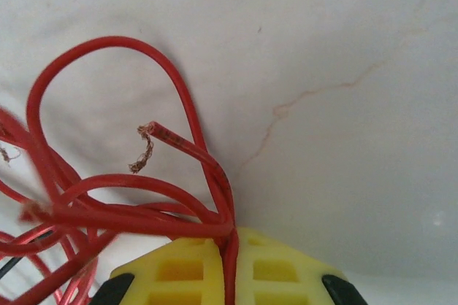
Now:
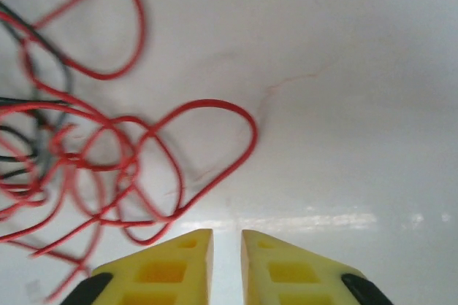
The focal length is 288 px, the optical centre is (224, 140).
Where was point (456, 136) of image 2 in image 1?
out of view
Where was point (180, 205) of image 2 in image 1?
hidden
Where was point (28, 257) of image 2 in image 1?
out of view
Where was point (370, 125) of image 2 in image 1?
[455, 162]
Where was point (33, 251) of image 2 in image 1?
out of view
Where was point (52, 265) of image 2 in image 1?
out of view
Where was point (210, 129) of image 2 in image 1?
[190, 173]
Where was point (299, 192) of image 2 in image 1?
hidden
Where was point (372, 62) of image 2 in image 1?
[457, 55]
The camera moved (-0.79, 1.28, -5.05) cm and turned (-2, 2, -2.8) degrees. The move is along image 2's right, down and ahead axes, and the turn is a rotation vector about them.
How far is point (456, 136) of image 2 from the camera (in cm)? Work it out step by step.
In image 1: out of view, so can't triangulate
Depth ~ 11.8 cm
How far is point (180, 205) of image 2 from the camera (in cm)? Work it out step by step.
In image 1: hidden, so can't triangulate
Depth ~ 16.3 cm
